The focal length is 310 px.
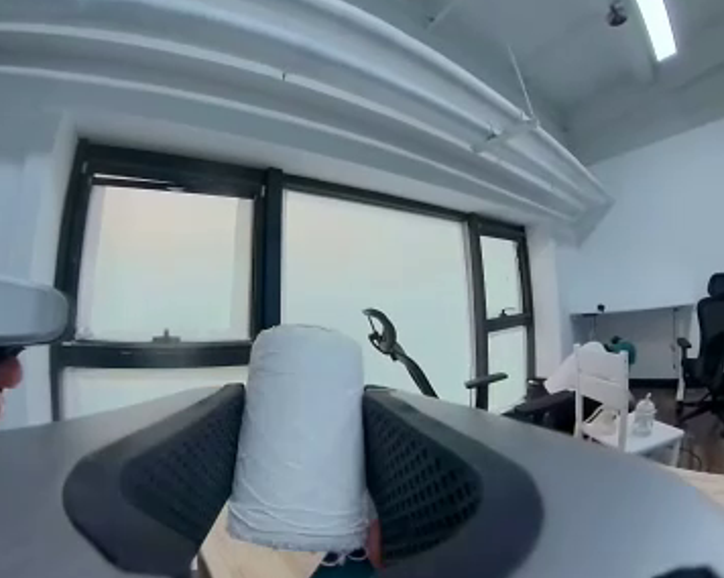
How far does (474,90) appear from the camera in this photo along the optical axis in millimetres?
1174

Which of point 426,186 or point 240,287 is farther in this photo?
point 426,186

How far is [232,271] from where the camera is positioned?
1330 mm

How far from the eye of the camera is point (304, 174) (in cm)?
147.5

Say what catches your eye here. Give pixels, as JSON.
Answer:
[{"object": "white roll", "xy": [302, 436]}]

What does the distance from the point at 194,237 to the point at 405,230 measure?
1360 millimetres

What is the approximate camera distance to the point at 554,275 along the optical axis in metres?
2.789

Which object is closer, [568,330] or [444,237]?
[444,237]

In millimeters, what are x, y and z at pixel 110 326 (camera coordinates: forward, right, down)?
(993, -998, 197)

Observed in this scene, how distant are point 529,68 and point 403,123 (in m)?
2.328

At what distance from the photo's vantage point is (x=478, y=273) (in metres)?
2.437

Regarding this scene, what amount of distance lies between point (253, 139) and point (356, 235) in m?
0.877

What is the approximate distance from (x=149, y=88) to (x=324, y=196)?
105.1 centimetres

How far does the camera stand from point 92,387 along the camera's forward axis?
0.925 metres

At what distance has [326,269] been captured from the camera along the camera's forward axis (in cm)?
164.8

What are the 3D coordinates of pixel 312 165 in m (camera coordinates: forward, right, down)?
(1.386, -0.235, -0.599)

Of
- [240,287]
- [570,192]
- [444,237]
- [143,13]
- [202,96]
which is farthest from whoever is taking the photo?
[570,192]

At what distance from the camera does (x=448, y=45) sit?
1891 mm
